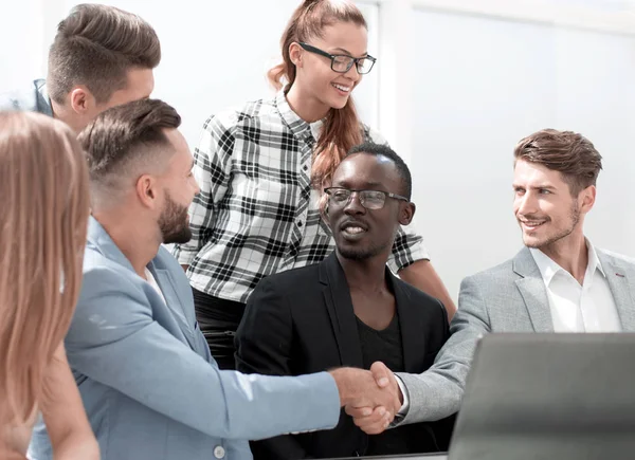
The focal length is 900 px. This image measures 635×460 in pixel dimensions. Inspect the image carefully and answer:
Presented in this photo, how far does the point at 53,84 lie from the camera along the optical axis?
2178mm

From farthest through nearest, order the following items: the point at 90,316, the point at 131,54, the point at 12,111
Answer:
the point at 131,54 → the point at 90,316 → the point at 12,111

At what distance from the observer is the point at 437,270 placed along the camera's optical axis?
4.05 metres

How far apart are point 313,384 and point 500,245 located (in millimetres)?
2733

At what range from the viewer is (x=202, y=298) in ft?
8.02

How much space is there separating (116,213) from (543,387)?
0.96 meters

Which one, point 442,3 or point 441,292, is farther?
point 442,3

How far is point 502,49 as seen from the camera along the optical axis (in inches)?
163

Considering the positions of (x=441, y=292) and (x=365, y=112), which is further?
(x=365, y=112)

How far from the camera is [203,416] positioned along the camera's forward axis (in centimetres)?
153

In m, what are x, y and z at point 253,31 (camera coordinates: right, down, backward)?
(-0.26, -0.80, -3.64)

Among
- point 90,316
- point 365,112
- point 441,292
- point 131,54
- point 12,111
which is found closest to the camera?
point 12,111

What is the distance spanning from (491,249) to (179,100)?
5.34 feet

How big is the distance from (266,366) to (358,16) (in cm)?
104

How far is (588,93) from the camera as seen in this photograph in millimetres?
4340

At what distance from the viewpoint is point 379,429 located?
1.90m

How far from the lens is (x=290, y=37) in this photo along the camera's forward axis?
256 cm

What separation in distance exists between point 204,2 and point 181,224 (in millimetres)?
1979

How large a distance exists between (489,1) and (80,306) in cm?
302

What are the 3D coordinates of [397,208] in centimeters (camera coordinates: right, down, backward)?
(20, -5, -226)

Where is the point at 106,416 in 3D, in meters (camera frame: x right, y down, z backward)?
(-0.37, 0.32, -1.57)

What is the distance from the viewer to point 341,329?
6.84ft

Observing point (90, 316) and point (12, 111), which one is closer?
point (12, 111)
